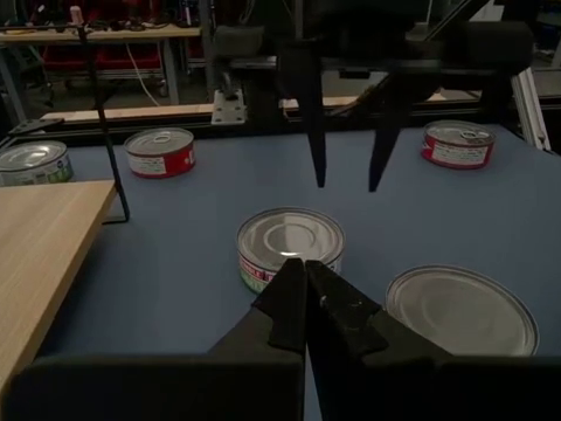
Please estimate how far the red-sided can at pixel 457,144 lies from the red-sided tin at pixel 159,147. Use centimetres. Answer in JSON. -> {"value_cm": 35.6}
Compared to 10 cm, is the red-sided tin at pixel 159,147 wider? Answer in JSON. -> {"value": false}
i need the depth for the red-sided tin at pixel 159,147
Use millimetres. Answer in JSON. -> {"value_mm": 453}
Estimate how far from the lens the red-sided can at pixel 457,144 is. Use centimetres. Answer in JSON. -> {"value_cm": 44.8}
